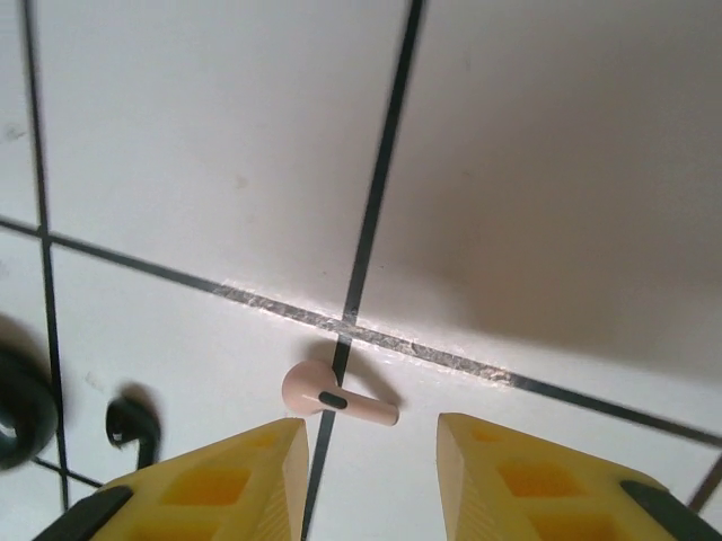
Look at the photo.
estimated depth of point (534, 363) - 113 mm
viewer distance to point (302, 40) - 100 mm
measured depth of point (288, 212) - 115 mm
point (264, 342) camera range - 131 mm
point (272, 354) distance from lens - 131 mm
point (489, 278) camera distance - 108 mm
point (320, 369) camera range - 124 mm
